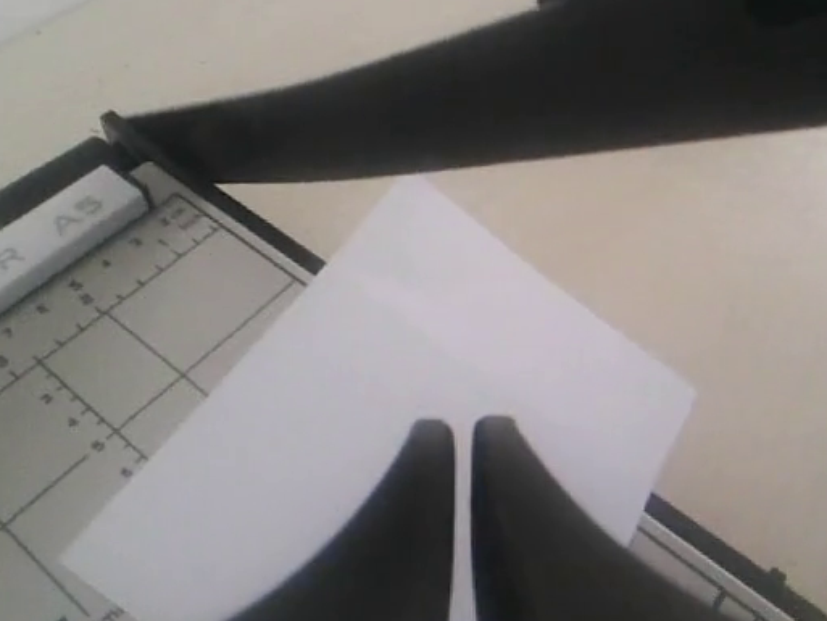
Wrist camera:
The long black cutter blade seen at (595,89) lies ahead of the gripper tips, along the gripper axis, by 2.6cm.
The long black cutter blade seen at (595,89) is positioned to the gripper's right.
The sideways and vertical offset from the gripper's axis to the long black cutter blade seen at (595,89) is 1.9cm right and 5.8cm up.
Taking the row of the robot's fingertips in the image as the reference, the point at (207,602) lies below it.
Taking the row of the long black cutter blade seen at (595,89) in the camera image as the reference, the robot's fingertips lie below it.
